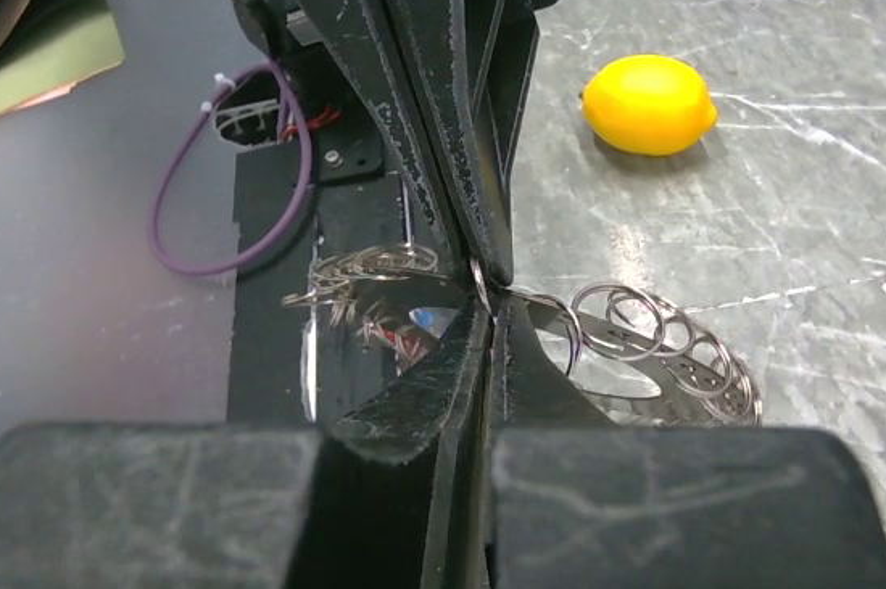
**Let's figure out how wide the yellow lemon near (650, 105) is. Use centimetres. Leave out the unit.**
8.0

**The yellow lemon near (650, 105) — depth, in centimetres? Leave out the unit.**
41.2

